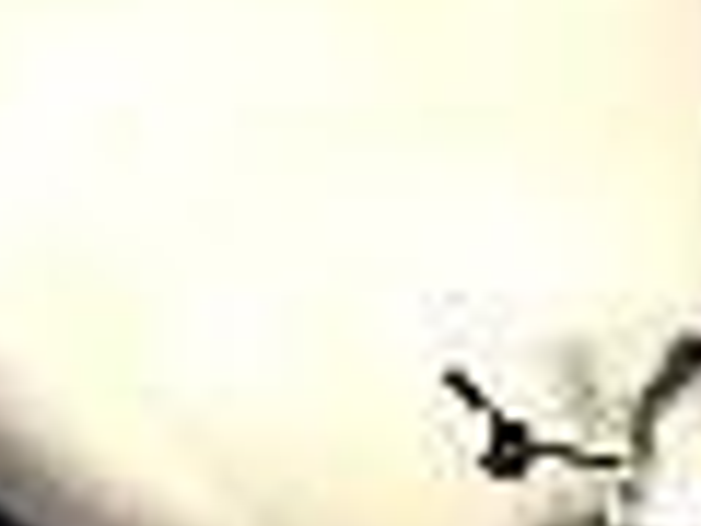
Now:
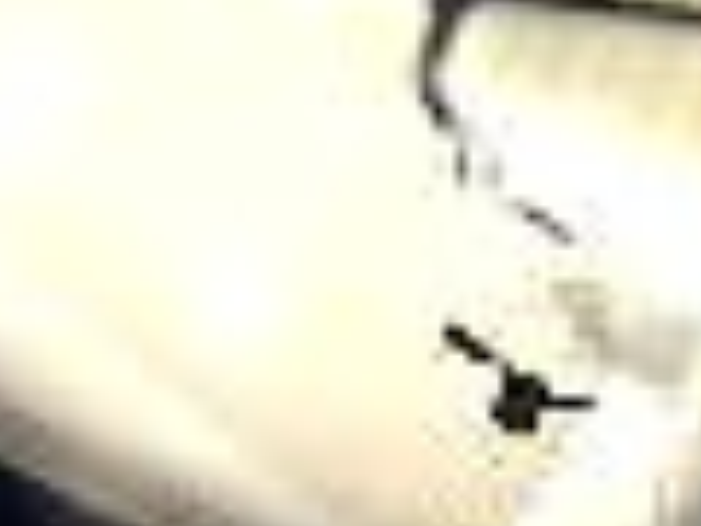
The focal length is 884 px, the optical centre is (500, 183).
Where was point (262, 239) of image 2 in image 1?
[284, 277]
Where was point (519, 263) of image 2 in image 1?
[523, 317]
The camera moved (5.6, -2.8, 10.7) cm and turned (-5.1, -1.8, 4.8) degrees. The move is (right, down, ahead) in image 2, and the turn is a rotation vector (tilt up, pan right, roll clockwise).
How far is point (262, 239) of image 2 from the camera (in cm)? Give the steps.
Match in image 1: (284, 277)
Lens distortion: small
With the camera's turn undone = (284, 277) rotated by (5.1, 1.8, -4.8) degrees = (320, 214)
Shift in x = 320 - 262 = 58 px
Pixels from centre = 320 - 500 = -180 px
Depth = (focal length * move right - pixels from centre * move ahead) / shift = (884 * 5.6 - (-180) * 10.7) / 58 = (4950.4 - (-1926)) / 58 = 6876.4 / 58 = 118.6 cm
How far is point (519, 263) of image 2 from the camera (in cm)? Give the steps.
Match in image 1: (523, 317)
Lens distortion: small
With the camera's turn undone = (523, 317) rotated by (5.1, 1.8, -4.8) degrees = (558, 234)
Shift in x = 558 - 519 = 39 px
Pixels from centre = 558 - 500 = 58 px
Depth = (focal length * move right - pixels from centre * move ahead) / shift = (884 * 5.6 - 58 * 10.7) / 39 = (4950.4 - 620.6) / 39 = 4329.8 / 39 = 111.0 cm
